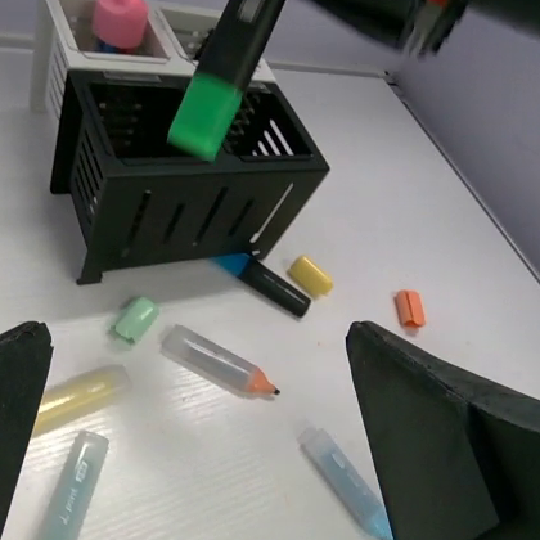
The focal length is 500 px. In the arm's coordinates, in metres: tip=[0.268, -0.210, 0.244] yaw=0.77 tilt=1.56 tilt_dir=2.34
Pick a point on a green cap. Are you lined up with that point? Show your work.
Green cap: at (208, 107)
Where the gripper would land if it went straight down: (81, 509)
Offset right in the picture: about 0.006 m
Offset up in the picture: about 0.136 m
Picture right, in the arm's axes = (cos(yaw), sin(yaw)) = (cos(0.77), sin(0.77)) = (0.718, 0.696)
Picture up, in the arm's axes = (-sin(yaw), cos(yaw)) = (-0.696, 0.718)
Move = offset right * picture right + offset up * picture up = 0.006 * (0.718, 0.696) + 0.136 * (-0.696, 0.718) = (-0.090, 0.102) m
Target = tip + move = (0.268, -0.210) + (-0.090, 0.102) = (0.178, -0.108) m
Length of the move = sqrt((-0.090)^2 + 0.102^2) = 0.136 m
Lined up (within 0.02 m)? 0.136 >= 0.02, so no
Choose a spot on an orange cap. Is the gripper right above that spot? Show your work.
Orange cap: at (409, 301)
Where the gripper would land if it went straight down: (81, 509)
Offset right in the picture: about 0.299 m
Offset up in the picture: about 0.225 m
Picture right, in the arm's axes = (cos(yaw), sin(yaw)) = (cos(0.77), sin(0.77)) = (0.718, 0.696)
Picture up, in the arm's axes = (-sin(yaw), cos(yaw)) = (-0.696, 0.718)
Move = offset right * picture right + offset up * picture up = 0.299 * (0.718, 0.696) + 0.225 * (-0.696, 0.718) = (0.058, 0.370) m
Target = tip + move = (0.268, -0.210) + (0.058, 0.370) = (0.326, 0.160) m
Length of the move = sqrt(0.058^2 + 0.370^2) = 0.375 m
Lined up (within 0.02 m)? 0.375 >= 0.02, so no
